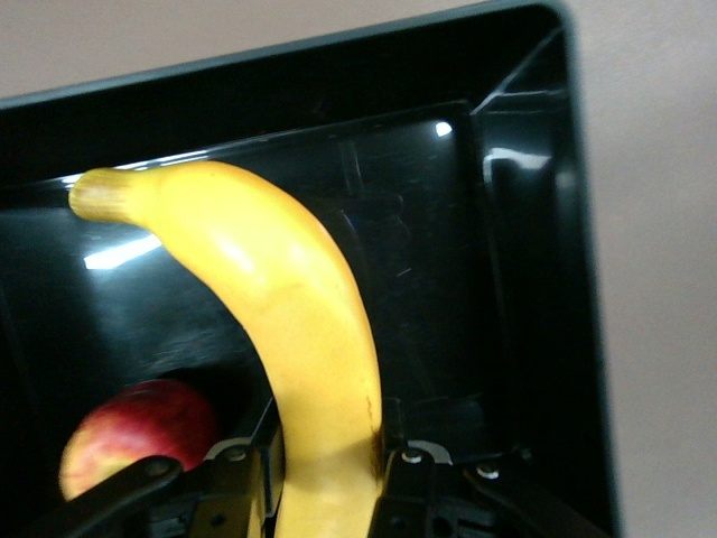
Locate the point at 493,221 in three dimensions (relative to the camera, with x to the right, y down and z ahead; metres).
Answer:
(0.076, -0.030, 0.249)

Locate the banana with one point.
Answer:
(301, 326)

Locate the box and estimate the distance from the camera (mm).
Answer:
(538,225), 205 mm

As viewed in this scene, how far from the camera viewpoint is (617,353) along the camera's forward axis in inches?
10.38

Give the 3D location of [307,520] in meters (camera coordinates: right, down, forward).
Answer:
(-0.016, 0.074, 0.130)

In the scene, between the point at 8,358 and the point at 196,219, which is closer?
the point at 196,219

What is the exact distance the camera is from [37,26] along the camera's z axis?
0.237 meters

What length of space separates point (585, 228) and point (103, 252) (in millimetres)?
257

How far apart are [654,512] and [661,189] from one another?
208 mm

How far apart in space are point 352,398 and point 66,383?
0.769ft

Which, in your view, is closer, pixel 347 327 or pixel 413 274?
pixel 347 327

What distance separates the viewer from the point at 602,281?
25.6 cm

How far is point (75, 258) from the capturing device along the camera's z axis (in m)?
0.256

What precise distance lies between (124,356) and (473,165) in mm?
239

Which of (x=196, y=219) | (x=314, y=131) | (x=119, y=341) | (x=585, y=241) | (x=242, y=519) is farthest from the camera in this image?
(x=119, y=341)

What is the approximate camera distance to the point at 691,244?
0.835 ft

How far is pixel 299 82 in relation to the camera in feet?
0.529

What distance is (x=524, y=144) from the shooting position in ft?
0.661

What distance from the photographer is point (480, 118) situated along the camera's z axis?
0.240 meters
